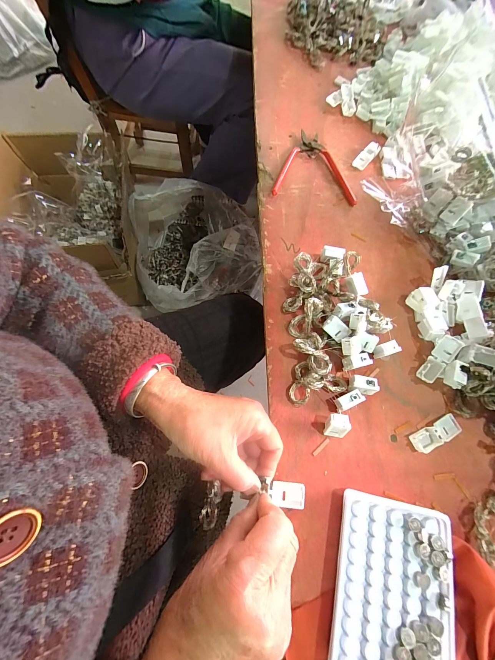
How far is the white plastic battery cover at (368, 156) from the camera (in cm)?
42.3
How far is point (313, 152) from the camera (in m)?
0.393
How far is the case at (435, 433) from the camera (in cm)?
27.9
